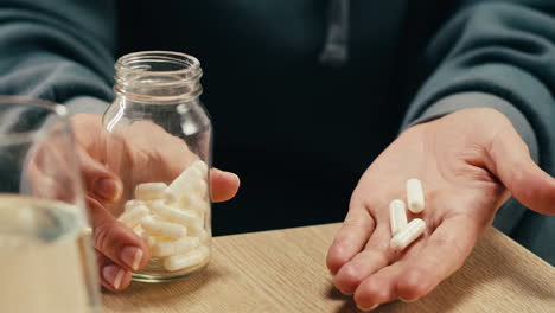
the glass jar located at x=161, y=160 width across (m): 0.045
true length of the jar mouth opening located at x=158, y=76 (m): 0.037
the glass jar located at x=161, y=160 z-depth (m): 0.444
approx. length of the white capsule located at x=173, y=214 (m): 0.022
